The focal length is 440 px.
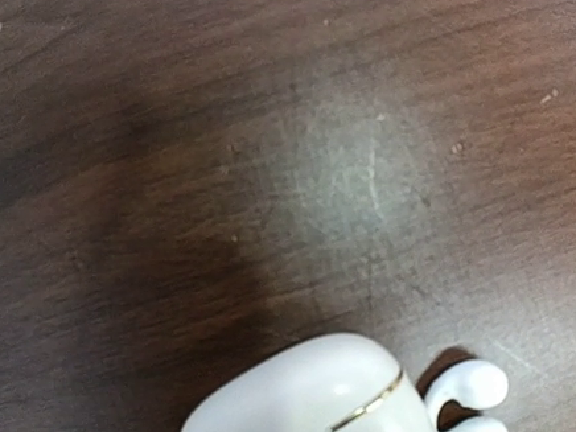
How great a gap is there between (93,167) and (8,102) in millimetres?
35

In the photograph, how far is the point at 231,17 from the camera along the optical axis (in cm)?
10.7

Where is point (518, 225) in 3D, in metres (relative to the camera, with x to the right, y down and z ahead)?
(0.060, 0.002, 0.105)

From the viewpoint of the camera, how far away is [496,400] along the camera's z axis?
0.092 metres

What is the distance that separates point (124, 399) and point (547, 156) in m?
0.128

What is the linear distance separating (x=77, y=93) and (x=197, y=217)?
0.047m

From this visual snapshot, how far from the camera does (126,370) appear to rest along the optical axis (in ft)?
0.326

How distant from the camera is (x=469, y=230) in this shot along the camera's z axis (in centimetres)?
10.4

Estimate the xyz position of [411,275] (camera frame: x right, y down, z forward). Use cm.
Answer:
(3.0, 1.4, 10.3)

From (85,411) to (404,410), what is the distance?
3.08 inches

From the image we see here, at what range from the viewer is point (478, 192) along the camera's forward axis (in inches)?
4.15

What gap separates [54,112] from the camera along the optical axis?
10.4 cm

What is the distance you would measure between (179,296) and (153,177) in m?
0.029

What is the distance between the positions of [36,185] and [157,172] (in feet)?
0.111

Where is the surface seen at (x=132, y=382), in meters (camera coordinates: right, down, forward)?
(-0.038, 0.040, 0.099)

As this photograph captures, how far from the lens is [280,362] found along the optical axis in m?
0.089

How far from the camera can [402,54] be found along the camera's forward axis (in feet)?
0.353

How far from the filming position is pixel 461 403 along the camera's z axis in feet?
0.311
